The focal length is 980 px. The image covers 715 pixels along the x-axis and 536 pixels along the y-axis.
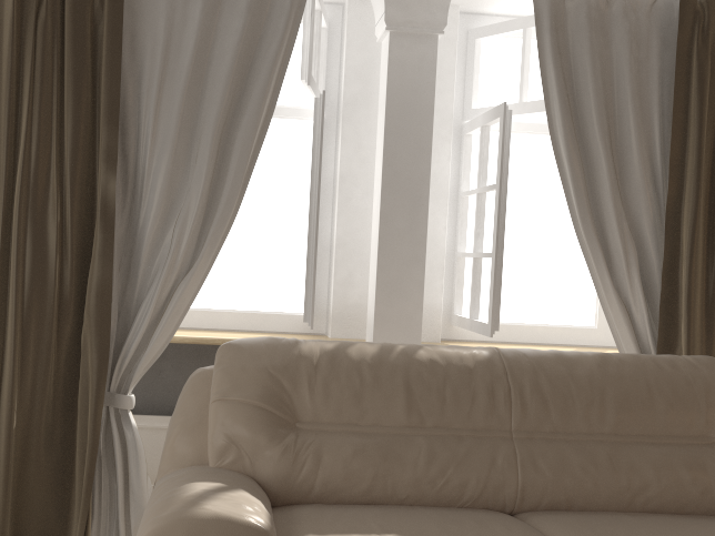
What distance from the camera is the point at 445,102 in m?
4.42

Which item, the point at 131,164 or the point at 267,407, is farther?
the point at 131,164

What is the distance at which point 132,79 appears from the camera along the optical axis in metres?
3.55

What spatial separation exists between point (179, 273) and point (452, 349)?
3.58ft

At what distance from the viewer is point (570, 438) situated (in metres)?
2.95

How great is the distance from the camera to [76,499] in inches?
138

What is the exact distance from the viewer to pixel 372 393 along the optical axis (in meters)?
2.91

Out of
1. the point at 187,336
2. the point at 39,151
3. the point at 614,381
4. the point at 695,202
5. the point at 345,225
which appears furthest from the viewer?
the point at 345,225

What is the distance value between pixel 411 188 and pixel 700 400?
148cm

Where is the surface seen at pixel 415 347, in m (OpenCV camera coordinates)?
(0.18, 0.25, 3.10)

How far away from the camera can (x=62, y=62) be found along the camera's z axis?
11.4 feet

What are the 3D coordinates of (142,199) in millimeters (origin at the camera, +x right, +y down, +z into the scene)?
(-782, -250, 3561)

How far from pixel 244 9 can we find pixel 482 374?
5.19 feet

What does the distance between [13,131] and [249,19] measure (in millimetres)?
928

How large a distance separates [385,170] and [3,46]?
1528 millimetres

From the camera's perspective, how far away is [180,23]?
3560mm

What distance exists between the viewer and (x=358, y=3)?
436cm

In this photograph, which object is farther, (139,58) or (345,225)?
(345,225)

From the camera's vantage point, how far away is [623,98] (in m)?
3.78

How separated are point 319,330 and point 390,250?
0.65 m

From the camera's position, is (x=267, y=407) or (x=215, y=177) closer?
(x=267, y=407)

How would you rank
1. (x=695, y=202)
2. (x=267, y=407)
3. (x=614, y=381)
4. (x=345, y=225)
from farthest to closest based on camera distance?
(x=345, y=225), (x=695, y=202), (x=614, y=381), (x=267, y=407)

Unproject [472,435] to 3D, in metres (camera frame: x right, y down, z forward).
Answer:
(0.34, 0.50, 2.91)
